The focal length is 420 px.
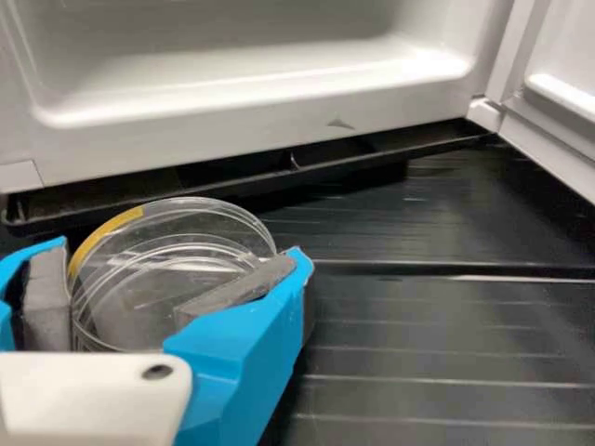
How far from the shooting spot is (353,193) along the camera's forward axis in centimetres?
30.5

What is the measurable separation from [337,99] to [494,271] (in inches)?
5.60

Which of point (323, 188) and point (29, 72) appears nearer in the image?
point (29, 72)

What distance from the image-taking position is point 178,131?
0.803 ft

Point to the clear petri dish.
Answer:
(163, 269)

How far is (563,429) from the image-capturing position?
168 millimetres

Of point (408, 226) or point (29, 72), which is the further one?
point (408, 226)

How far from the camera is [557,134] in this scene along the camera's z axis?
24.1cm

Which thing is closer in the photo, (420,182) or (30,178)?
(30,178)

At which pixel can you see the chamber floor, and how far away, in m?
(251, 80), 0.281 m

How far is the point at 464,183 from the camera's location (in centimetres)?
31.5

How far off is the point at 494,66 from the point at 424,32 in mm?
67

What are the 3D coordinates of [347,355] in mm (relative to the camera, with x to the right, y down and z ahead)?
(25, 62, 197)

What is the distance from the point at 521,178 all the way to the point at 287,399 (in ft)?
0.818

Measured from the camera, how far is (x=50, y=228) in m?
0.237

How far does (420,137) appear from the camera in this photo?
31.2cm

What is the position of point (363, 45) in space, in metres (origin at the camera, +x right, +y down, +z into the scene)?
(0.059, -0.152, 0.357)

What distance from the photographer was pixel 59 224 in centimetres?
23.8

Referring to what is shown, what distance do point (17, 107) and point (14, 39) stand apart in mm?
32
